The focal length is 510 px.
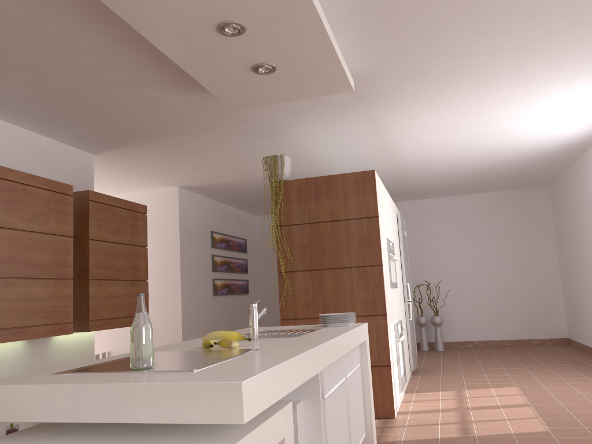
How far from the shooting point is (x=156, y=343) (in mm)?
6543

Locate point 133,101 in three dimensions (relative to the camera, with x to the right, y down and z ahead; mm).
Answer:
(-1213, -899, 3822)

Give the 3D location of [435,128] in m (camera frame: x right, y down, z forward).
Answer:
(1.34, -0.89, 4.91)

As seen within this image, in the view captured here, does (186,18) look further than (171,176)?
No

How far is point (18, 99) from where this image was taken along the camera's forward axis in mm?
3666

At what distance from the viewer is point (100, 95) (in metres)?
3.68

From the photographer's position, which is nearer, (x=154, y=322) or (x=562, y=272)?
(x=154, y=322)

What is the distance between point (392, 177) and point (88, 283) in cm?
420

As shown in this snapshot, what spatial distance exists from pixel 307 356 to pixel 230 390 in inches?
24.3

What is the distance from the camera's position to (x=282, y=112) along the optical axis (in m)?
4.24

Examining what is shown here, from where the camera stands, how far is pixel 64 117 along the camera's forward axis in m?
4.06

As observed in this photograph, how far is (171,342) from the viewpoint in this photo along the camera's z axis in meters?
6.49

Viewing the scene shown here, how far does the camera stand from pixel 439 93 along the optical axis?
4.02m

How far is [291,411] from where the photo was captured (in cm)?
172

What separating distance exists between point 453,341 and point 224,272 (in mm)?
3901

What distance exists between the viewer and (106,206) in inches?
182

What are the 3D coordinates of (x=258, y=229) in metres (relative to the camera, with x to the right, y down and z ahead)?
(-0.69, 0.13, 9.55)

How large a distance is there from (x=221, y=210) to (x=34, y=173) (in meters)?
3.84

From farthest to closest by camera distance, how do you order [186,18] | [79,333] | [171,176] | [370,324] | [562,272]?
[562,272]
[171,176]
[79,333]
[370,324]
[186,18]

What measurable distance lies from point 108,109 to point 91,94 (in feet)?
0.99

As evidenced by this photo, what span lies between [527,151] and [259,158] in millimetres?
3112

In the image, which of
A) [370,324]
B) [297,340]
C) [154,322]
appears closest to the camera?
[297,340]

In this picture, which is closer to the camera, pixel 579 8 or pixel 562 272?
pixel 579 8
